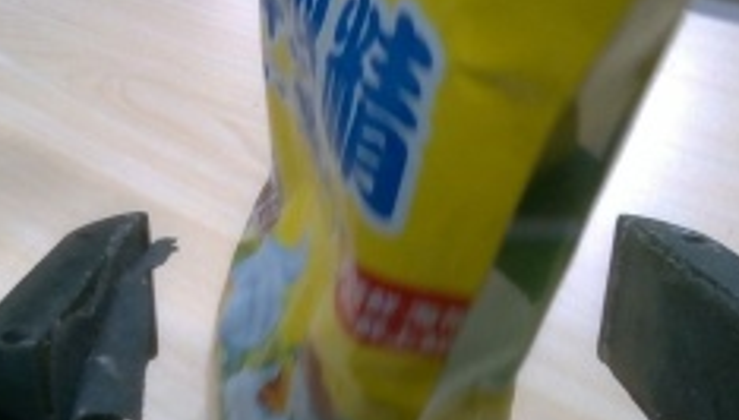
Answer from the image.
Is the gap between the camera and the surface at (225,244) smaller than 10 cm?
No.
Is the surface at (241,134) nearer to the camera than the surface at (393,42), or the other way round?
The surface at (393,42).
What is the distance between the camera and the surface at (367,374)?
About 9 cm.
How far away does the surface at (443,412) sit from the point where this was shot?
About 9 cm.
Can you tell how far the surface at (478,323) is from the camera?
About 8 cm.
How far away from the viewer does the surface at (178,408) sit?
About 20 cm.
